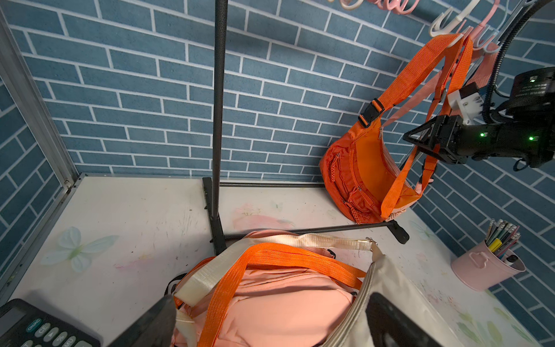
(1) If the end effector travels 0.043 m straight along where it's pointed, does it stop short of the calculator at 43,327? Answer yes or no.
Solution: Yes.
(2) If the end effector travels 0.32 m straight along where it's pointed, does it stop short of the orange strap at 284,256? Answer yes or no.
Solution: No.
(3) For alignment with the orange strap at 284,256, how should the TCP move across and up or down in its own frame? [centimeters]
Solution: Right 2.2 cm, down 15.6 cm.
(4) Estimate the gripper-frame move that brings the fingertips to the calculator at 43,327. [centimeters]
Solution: Left 33.7 cm, down 21.5 cm, forward 10.5 cm.
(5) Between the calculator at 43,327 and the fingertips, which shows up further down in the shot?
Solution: The calculator at 43,327.
